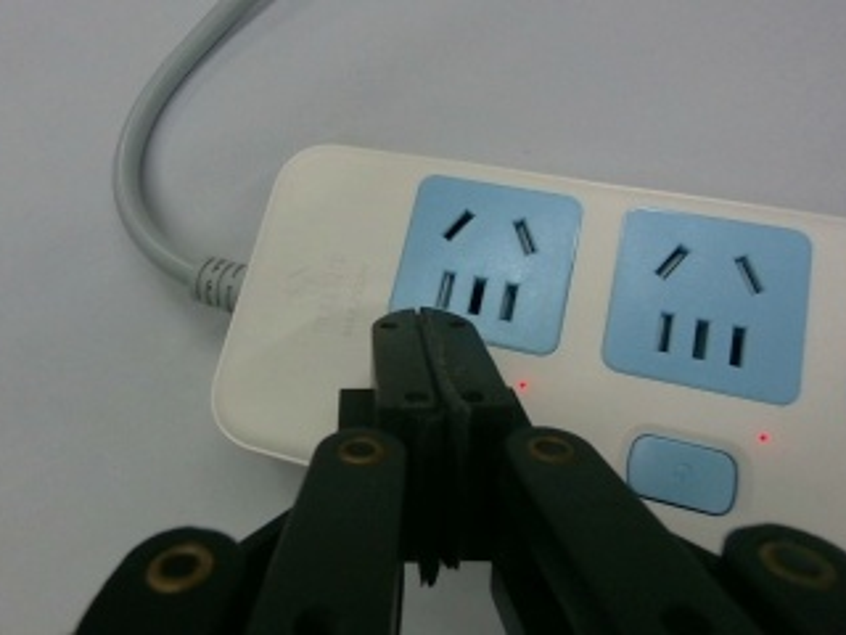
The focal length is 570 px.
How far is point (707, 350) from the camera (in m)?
0.106
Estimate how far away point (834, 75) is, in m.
0.147
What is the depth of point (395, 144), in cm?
16.2
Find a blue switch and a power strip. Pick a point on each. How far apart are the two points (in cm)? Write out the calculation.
Blue switch: pixel (683, 474), depth ≈ 10.1 cm
Power strip: pixel (704, 326), depth ≈ 10.7 cm
Offset in the image plane ≈ 2.7 cm
Depth offset = 10.7 - 10.1 = 0.6 cm
Total distance = √(offset in the image plane² + depth offset²) = √(2.7² + 0.6²) = 2.8 cm
